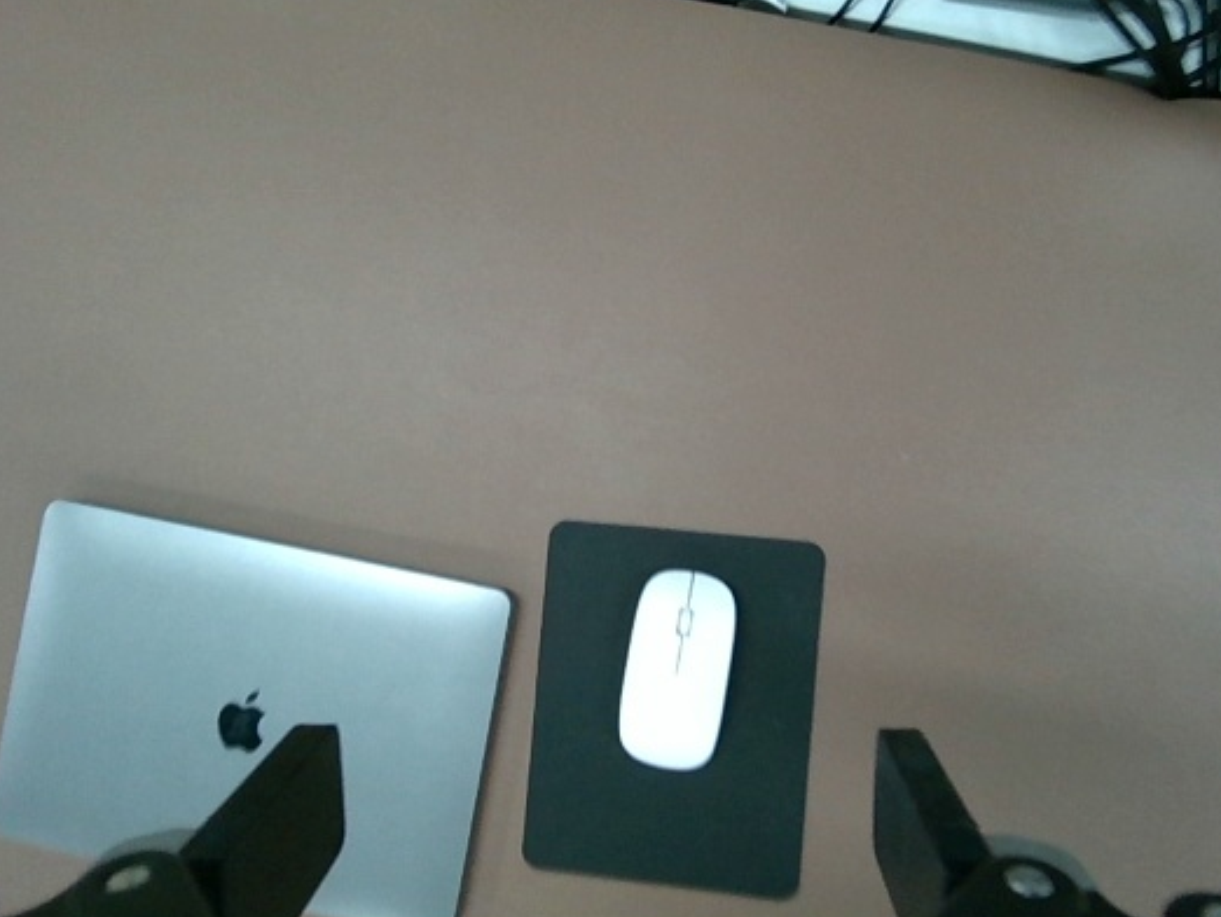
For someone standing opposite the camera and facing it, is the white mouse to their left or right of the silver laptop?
left

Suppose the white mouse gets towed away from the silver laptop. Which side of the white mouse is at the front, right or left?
right

